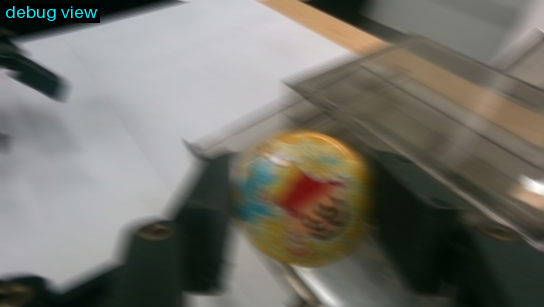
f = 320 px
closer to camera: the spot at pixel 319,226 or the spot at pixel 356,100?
The spot at pixel 319,226.
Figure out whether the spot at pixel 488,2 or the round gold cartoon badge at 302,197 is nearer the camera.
The round gold cartoon badge at 302,197.
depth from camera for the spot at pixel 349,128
About 6.8 in.
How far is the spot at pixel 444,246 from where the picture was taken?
About 2.7 in.
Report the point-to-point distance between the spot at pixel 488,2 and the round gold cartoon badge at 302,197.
About 65.6 in.
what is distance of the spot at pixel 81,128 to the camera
About 12.9 in.
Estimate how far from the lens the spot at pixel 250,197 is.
About 3.5 in.
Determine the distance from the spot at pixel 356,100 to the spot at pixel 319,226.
About 5.4 in.
